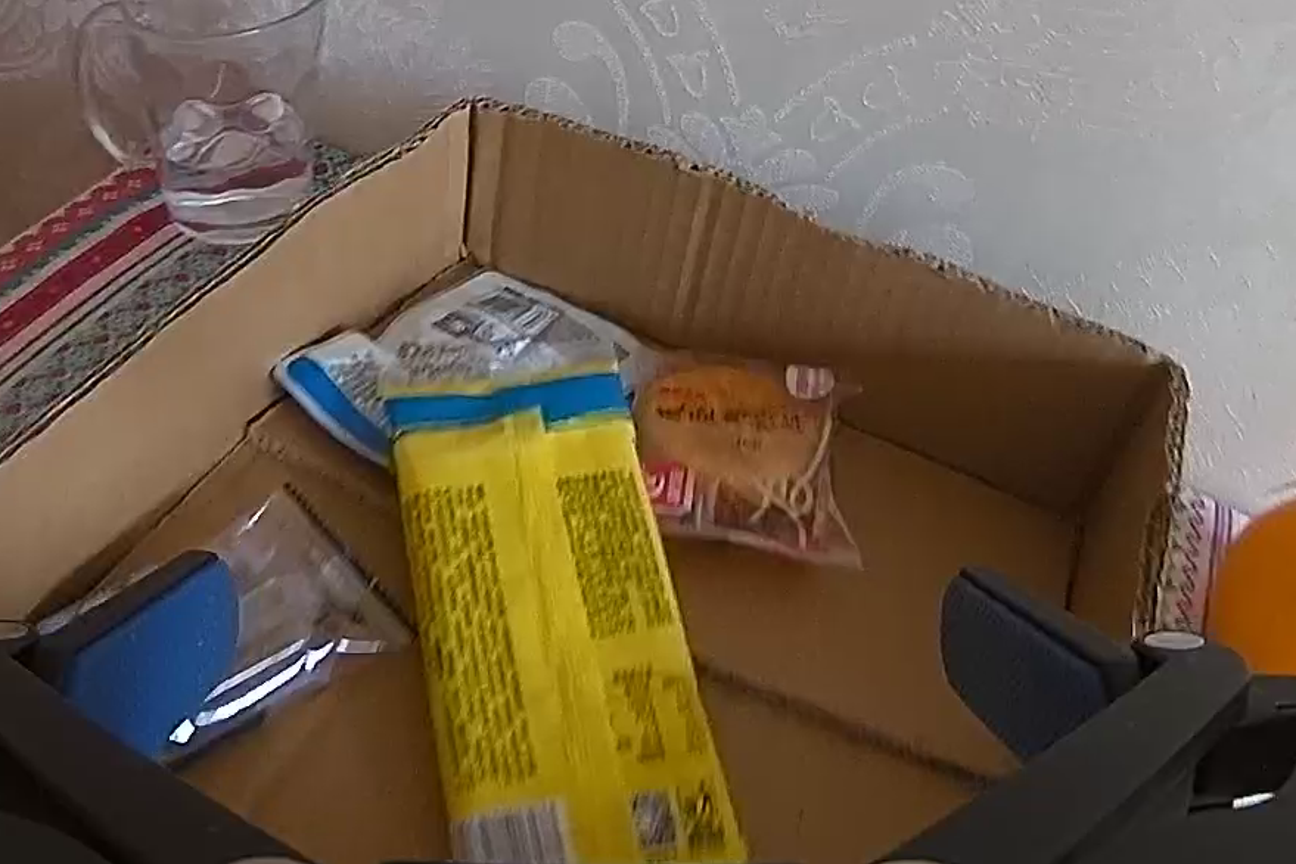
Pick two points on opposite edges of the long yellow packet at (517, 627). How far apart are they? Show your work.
Actual size ≈ 6.4 cm
Edges: (421, 642), (675, 605)
Apparent size = √((675 - 421)² + (642 - 605)²) = 257 px
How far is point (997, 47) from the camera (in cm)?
31.9
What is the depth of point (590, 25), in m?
0.38
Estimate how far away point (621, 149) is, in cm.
34.9
